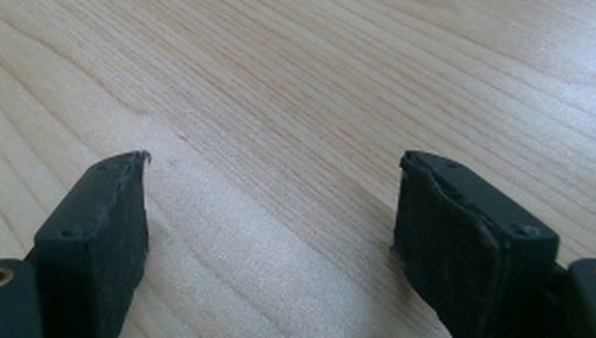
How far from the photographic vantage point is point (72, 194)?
7.1cm

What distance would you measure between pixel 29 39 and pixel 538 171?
0.147 meters

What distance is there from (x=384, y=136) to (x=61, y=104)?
0.088 metres

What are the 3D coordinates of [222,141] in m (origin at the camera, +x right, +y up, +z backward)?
(-0.020, 0.007, -0.121)

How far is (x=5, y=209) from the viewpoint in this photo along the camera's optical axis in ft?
0.342

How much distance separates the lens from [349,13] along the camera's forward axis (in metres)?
0.149

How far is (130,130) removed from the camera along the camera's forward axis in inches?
4.70

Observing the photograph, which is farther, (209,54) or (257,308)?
(209,54)

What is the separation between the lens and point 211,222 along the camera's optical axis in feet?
0.359

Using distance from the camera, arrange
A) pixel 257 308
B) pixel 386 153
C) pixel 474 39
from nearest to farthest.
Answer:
pixel 257 308
pixel 386 153
pixel 474 39

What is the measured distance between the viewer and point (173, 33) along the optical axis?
0.138 meters

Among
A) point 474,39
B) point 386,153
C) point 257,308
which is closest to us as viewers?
point 257,308

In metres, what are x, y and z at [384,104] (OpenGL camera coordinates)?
(0.023, 0.018, -0.133)

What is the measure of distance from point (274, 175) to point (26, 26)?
91 millimetres

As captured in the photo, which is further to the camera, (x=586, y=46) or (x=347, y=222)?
(x=586, y=46)

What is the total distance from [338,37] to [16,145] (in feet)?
0.317

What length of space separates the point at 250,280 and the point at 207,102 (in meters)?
0.051

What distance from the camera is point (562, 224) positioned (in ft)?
0.394

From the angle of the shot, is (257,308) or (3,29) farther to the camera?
(3,29)

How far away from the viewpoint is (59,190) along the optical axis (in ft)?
0.356

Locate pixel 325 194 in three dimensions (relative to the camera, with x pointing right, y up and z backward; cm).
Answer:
(0.6, -0.6, -11.6)

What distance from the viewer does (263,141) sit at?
0.401ft
